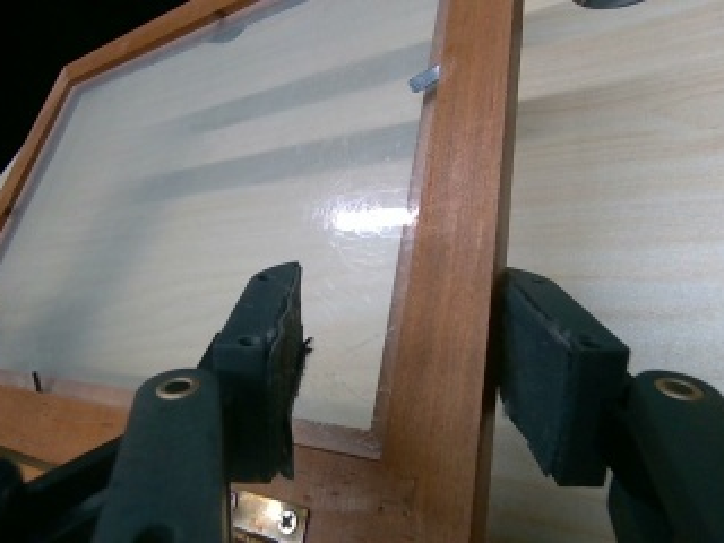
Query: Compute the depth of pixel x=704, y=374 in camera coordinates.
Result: around 11.8cm
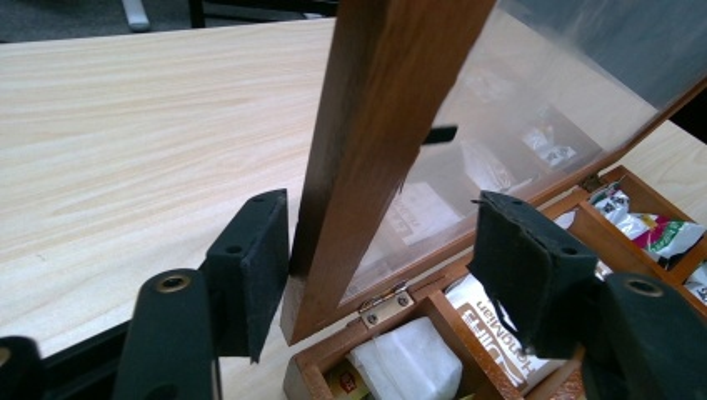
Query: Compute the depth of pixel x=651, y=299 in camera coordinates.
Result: around 5.9cm
